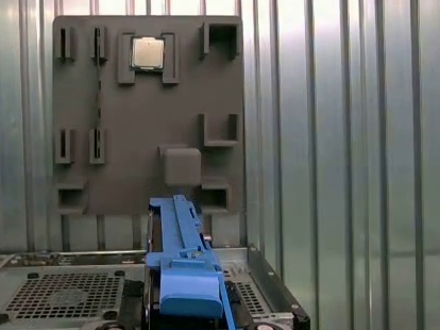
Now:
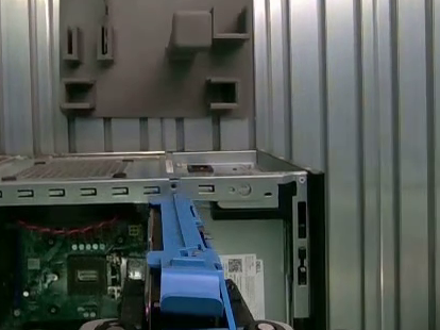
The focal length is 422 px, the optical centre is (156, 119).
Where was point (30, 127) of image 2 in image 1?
[24, 223]
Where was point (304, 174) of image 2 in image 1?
[289, 317]
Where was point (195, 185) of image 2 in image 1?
out of view
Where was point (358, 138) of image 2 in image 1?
[347, 234]
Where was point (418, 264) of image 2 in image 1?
out of view
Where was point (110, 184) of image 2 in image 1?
out of view
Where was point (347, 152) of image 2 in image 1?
[336, 247]
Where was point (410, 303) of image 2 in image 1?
out of view
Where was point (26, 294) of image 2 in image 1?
out of view
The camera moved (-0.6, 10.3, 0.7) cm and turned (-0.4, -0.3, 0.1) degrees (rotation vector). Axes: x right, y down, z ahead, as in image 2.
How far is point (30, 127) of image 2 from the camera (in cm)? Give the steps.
Same point in image 1: (24, 223)
Lens distortion: small
With the camera's turn undone = (24, 223) rotated by (0.4, 0.3, -0.1) degrees = (27, 220)
Disparity in y = 220 - 127 = 93 px
Pixels from centre = 220 - 119 = 101 px
Depth = (focal length * move down - pixels from centre * move ahead) / disparity = (422 * 10.3 - 101 * 0.7) / 93 = (4346.6 - 70.7) / 93 = 4275.9 / 93 = 46.0 cm
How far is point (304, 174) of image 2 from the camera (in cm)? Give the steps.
Same point in image 1: (289, 317)
Lens distortion: small
With the camera's turn undone = (289, 317) rotated by (0.4, 0.3, -0.1) degrees = (291, 314)
Disparity in y = 314 - 174 = 140 px
Pixels from centre = 314 - 119 = 195 px
Depth = (focal length * move down - pixels from centre * move ahead) / disparity = (422 * 10.3 - 195 * 0.7) / 140 = (4346.6 - 136.5) / 140 = 4210.1 / 140 = 30.1 cm
